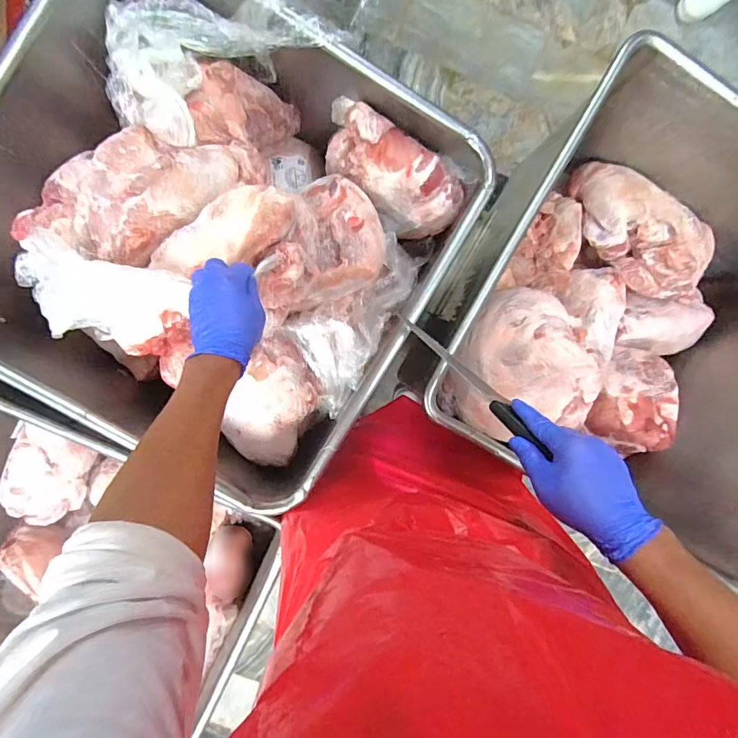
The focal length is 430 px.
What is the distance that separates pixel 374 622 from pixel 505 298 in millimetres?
627

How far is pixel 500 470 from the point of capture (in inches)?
26.29

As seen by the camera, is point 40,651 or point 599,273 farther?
point 599,273

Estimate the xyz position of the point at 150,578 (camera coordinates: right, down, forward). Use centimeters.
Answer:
(-14.7, 14.1, 28.9)

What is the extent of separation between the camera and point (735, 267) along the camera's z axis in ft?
3.026

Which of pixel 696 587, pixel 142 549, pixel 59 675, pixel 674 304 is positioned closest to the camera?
pixel 59 675

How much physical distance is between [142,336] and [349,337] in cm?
33.1

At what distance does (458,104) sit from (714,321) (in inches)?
34.09

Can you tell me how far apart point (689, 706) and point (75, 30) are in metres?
0.981

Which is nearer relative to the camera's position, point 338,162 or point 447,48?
point 338,162

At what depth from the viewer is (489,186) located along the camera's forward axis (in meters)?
0.635

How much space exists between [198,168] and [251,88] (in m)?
0.237

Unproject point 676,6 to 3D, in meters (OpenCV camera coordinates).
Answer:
(0.860, -1.015, 1.201)

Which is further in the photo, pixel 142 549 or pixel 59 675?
pixel 142 549

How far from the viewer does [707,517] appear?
81.4cm

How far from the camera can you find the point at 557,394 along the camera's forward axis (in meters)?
0.756

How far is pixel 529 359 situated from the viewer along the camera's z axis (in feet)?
2.340

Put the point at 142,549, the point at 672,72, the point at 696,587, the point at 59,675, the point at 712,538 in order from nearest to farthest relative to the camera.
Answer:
1. the point at 59,675
2. the point at 142,549
3. the point at 696,587
4. the point at 672,72
5. the point at 712,538

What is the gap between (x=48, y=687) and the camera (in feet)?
0.725

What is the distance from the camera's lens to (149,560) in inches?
11.53

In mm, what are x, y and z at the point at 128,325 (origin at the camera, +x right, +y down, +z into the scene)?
(-335, -60, 596)

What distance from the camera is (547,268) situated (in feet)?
2.781

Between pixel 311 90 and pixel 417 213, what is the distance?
14.16 inches
